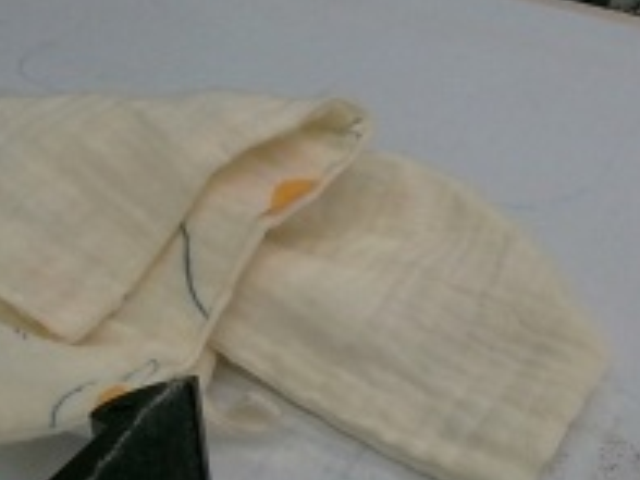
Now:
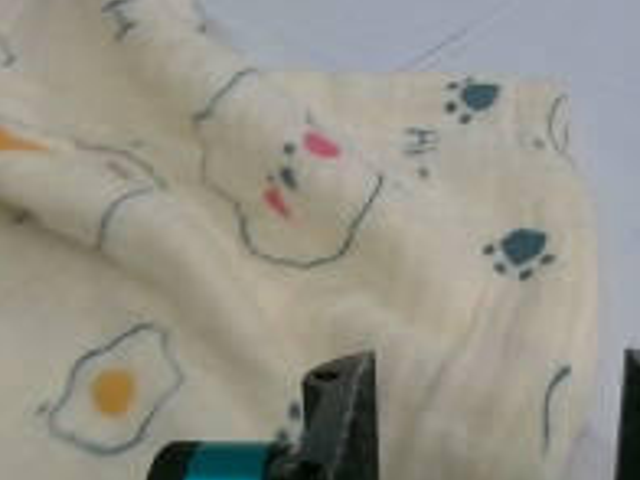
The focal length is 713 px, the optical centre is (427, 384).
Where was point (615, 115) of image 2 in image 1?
[430, 130]
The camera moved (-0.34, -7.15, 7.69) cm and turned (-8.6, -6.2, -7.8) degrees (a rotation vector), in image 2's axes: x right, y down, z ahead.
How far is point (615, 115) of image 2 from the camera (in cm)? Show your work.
Same point in image 1: (430, 130)
Lens distortion: small
With the camera's turn undone = (430, 130) rotated by (8.6, 6.2, 7.8) degrees = (555, 7)
Disparity in y = 7 − 115 = -108 px
Pixels from centre = 7 − 384 = -377 px
Depth = (focal length × move down − pixels from centre × move ahead) / disparity = (713 × (-7.15) − (-377) × 7.69) / (-108) = (-5097.95 − (-2899.13)) / (-108) = -2198.82 / (-108) = 20.4 cm
